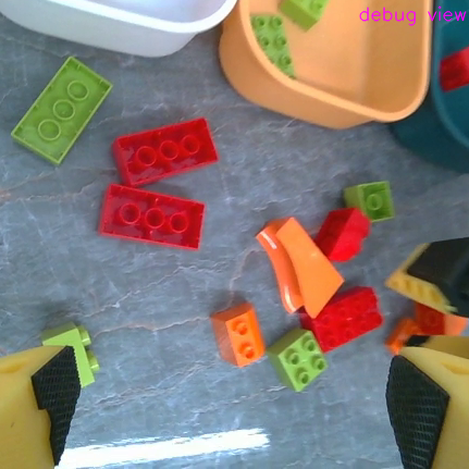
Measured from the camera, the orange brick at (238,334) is 11 in away.
